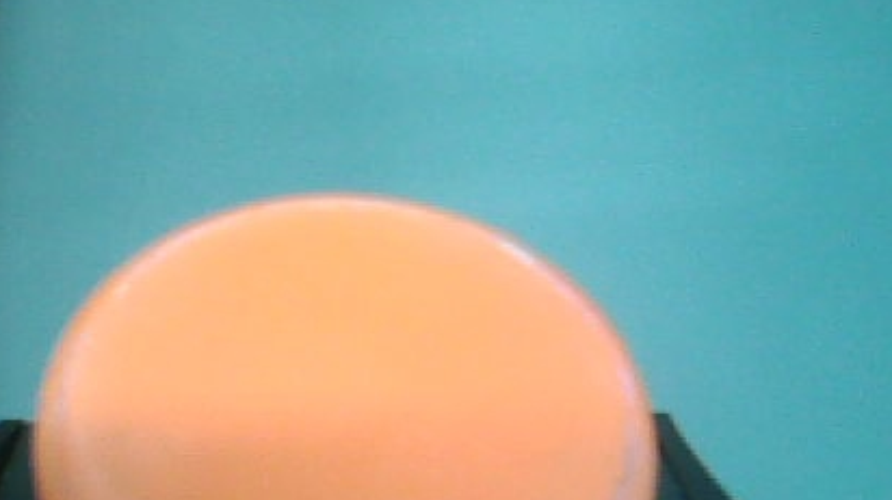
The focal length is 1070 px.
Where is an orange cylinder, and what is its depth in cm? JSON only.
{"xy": [345, 427], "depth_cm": 9.5}
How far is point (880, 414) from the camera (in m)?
1.25
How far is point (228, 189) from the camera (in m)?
1.49
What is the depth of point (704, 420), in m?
1.25
